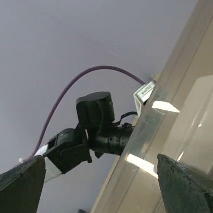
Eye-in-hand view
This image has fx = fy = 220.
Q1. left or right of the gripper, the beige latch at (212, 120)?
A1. right

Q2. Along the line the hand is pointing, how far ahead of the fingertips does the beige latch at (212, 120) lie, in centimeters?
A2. 2.5

